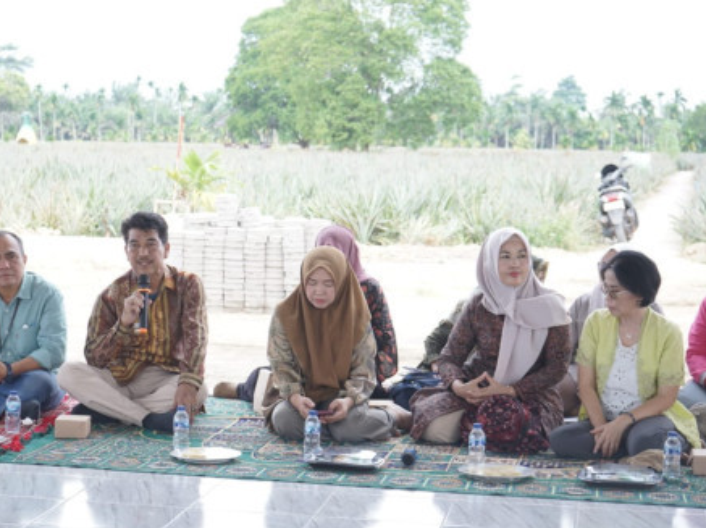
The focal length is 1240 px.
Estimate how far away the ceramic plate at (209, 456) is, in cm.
462.5
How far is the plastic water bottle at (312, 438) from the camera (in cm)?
474.6
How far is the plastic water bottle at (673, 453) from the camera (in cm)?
438.3
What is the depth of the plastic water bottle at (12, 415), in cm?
506.2
